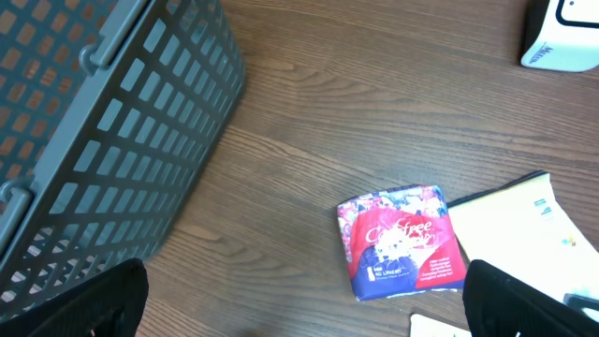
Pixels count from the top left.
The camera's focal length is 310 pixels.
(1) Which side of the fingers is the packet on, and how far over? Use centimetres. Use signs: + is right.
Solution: +11.4
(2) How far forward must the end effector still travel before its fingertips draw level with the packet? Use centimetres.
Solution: 21.2
